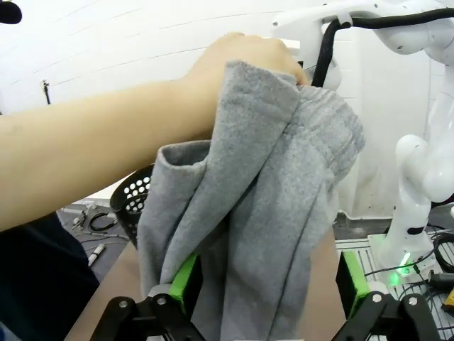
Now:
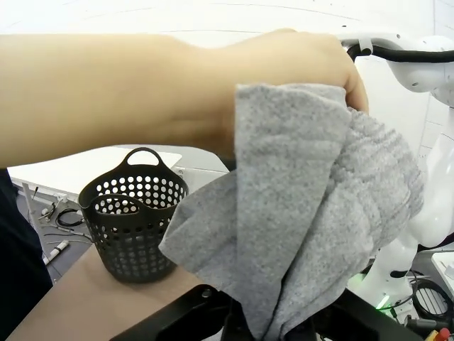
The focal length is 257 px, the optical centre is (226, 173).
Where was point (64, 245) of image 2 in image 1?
[100, 249]
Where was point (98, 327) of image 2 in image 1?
hidden
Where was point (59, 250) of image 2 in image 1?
[97, 254]
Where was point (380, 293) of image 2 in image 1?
[401, 250]
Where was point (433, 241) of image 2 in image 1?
[441, 195]
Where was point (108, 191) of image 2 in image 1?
[135, 192]
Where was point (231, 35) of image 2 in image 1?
[226, 20]
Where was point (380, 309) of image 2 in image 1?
[402, 266]
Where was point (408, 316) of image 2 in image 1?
[431, 271]
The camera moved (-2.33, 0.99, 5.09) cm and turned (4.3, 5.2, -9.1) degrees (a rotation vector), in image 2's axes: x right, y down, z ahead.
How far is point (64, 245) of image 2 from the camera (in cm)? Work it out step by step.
Match in image 1: (100, 249)
Lens distortion: too large to triangulate
Estimated depth ≈ 171.3 cm
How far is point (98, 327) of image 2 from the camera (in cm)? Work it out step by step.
Match in image 1: hidden, so can't triangulate
Estimated depth ≈ 39.0 cm
